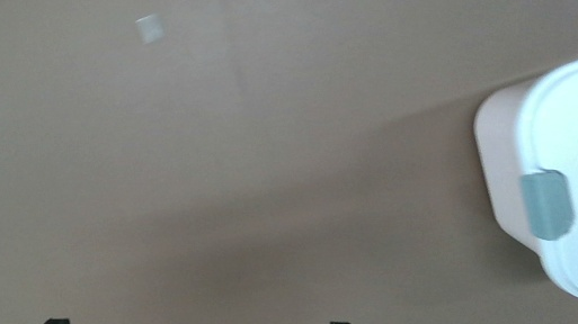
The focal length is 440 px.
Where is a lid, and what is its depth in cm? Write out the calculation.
Position in the image: (552, 119)
Edge pixels: (551, 72), (551, 277)
Span in pixels = 277 - 72 = 205 px
True span ≈ 20.1 cm
Distance = focal length * true span / span in pixels = 440 * 20.1 / 205 = 43.1 cm
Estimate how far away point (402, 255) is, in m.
0.58
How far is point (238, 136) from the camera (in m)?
0.55
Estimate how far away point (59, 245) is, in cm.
58.2
